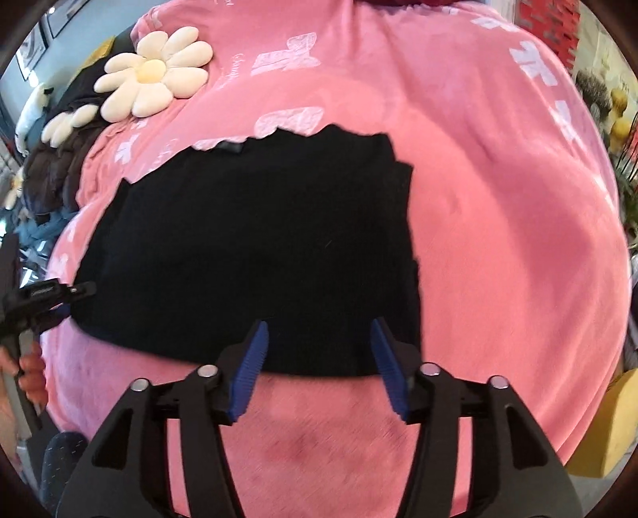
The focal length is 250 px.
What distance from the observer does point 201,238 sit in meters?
0.212

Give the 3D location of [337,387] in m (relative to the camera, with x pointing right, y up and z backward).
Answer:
(0.013, -0.088, -0.150)

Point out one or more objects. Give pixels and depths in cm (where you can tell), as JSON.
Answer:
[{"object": "blanket", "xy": [497, 259], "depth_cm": 19.7}, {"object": "flower cushion", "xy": [152, 74]}, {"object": "garment", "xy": [259, 246], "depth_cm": 20.0}]

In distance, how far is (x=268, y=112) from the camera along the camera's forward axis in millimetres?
339

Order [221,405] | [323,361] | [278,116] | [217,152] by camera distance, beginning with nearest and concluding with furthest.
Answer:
1. [221,405]
2. [323,361]
3. [217,152]
4. [278,116]

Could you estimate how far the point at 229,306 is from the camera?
17.9 centimetres

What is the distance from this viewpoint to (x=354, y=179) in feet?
0.741

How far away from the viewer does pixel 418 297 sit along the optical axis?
17.6 centimetres

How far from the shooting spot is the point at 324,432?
0.448 ft

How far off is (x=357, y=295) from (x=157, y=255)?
0.198m

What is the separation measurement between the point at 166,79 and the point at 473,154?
39.47 inches

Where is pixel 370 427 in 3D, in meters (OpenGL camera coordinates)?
(0.035, -0.115, -0.136)

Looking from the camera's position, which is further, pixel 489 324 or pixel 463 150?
pixel 463 150

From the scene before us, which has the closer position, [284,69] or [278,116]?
[278,116]

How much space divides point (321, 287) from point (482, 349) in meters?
0.144

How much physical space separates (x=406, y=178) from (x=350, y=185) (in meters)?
0.062

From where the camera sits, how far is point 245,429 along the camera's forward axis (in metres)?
0.141

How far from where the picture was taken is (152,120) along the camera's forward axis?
22.11 inches
